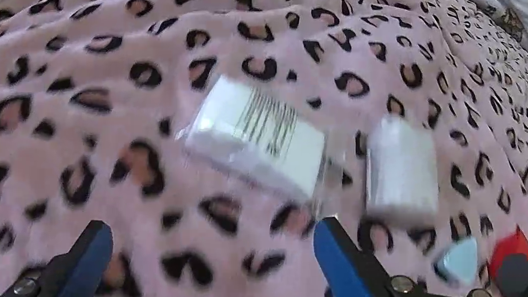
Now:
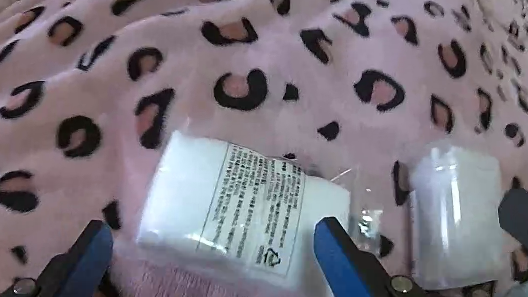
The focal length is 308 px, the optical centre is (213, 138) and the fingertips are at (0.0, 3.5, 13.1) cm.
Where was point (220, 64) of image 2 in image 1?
[247, 51]
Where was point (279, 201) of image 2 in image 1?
[281, 123]
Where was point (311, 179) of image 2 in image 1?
[300, 120]
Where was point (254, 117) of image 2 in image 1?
[266, 85]
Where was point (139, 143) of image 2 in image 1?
[190, 86]
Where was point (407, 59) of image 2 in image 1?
[375, 70]
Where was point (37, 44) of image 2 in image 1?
[117, 10]
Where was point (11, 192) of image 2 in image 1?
[90, 101]
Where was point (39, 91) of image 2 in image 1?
[118, 41]
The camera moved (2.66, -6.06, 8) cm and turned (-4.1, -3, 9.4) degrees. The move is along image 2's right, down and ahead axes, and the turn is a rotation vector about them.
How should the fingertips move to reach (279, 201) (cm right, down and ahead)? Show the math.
In image 1: (281, 123)
Lens distortion: small
With the camera's turn undone = (281, 123) rotated by (4.1, 3, -9.4) degrees = (293, 88)
Parallax in y = 88 - 201 = -113 px
Pixels from centre = 88 - 138 = -50 px
Depth = (focal length · move down - pixels from centre · move ahead) / parallax = (308 · (-6.06) - (-50) · 8) / (-113) = (-1866.48 - (-400)) / (-113) = -1466.48 / (-113) = 13.0 cm
Right of the camera ≈ 2.9 cm
Down from the camera ≈ 2.8 cm
Offset = (right, down, depth) - fingertips = (2.9, 2.8, 13.0) - (0.0, 3.5, 13.1) = (2.9, -0.7, -0.1) cm
Between the fingers? maybe
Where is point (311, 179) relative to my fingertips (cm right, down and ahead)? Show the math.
In image 1: (300, 120)
Lens distortion: small
With the camera's turn undone = (300, 120) rotated by (4.1, 3, -9.4) degrees = (312, 82)
Parallax in y = 82 - 179 = -97 px
Pixels from centre = 82 - 138 = -56 px
Depth = (focal length · move down - pixels from centre · move ahead) / parallax = (308 · (-6.06) - (-56) · 8) / (-97) = (-1866.48 - (-448)) / (-97) = -1418.48 / (-97) = 14.6 cm
Right of the camera ≈ 4.8 cm
Down from the camera ≈ 2.0 cm
Offset = (right, down, depth) - fingertips = (4.8, 2.0, 14.6) - (0.0, 3.5, 13.1) = (4.8, -1.5, 1.5) cm
Between the fingers? no
